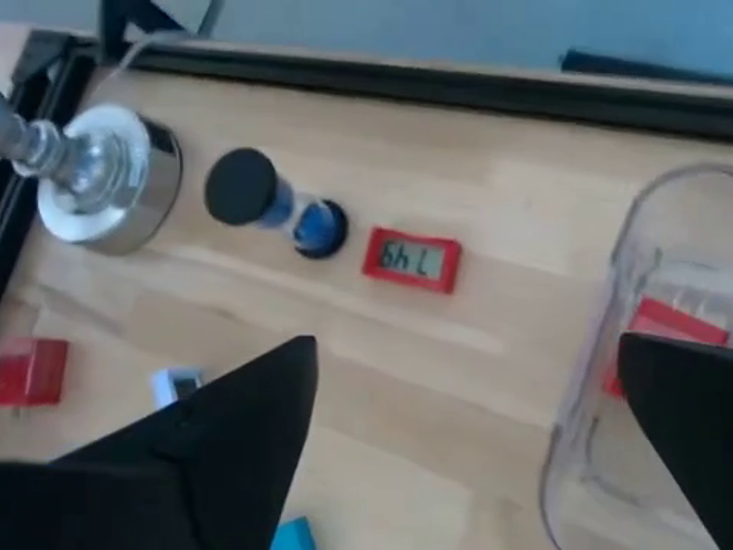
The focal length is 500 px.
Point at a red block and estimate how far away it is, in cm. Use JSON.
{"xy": [29, 365], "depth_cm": 40.7}
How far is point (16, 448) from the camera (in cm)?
42.8
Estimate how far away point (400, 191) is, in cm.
35.9
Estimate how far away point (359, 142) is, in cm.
37.9
